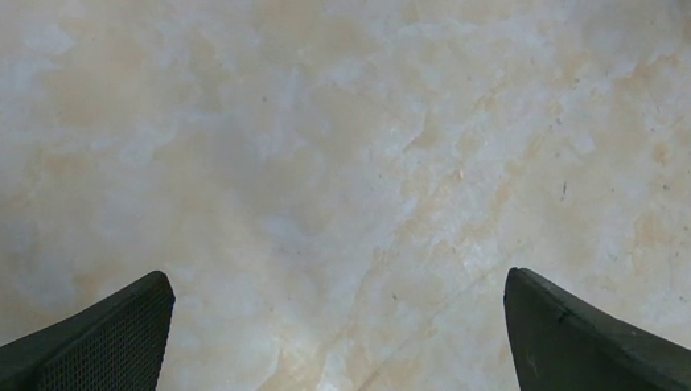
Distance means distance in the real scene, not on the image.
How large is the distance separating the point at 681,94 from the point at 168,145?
0.312 m

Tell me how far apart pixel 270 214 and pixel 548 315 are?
0.629 feet

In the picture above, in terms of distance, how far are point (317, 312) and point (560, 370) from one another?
19.4 centimetres

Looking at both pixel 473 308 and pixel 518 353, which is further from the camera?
pixel 473 308

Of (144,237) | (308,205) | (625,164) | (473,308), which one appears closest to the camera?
(144,237)

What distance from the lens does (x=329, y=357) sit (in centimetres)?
29.4

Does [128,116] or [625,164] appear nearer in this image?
[128,116]

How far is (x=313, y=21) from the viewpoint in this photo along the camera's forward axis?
302 millimetres

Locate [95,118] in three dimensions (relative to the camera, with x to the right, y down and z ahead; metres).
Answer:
(-0.119, -0.037, 0.271)

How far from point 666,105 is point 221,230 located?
11.12 inches

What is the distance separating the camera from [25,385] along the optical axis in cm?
7.8

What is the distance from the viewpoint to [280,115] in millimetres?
294

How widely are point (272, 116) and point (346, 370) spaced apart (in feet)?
0.449

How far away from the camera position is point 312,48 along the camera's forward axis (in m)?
0.301

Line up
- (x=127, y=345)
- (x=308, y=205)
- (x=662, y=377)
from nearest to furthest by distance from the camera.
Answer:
(x=662, y=377) < (x=127, y=345) < (x=308, y=205)

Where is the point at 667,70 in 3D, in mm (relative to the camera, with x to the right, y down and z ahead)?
(202, -78, 360)

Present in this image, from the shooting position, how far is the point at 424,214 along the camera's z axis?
1.024ft

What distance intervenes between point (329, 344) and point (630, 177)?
8.23 inches

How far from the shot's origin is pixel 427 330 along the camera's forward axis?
0.309m

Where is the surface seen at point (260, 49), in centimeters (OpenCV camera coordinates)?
(-4.3, -7.5, 29.4)

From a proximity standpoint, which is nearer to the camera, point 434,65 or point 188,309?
point 188,309

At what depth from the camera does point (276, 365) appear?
0.287 m

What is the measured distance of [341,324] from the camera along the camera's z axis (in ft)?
0.973
